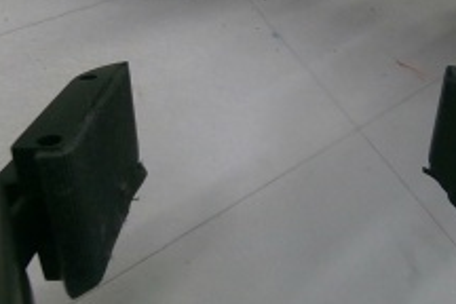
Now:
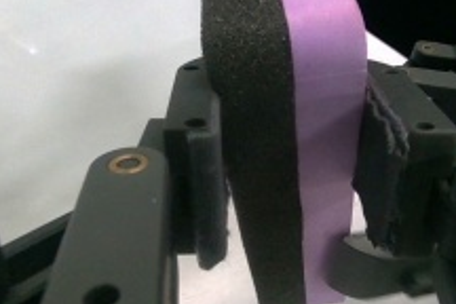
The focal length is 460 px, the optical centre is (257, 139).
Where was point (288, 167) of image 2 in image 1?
moved
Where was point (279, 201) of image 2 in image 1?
moved
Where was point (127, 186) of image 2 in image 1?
on the gripper
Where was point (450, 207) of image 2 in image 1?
on the gripper
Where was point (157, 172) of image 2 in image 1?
on the gripper
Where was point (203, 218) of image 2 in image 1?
on the gripper
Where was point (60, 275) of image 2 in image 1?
on the gripper
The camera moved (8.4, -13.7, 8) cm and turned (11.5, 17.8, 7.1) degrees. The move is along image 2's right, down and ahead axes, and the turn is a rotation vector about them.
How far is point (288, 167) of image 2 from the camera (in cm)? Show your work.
Same point in image 1: it moved, so can't triangulate
Depth by eye ≈ 10.7 cm
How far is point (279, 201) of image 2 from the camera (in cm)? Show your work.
Same point in image 1: it moved, so can't triangulate
Depth by eye ≈ 11.3 cm
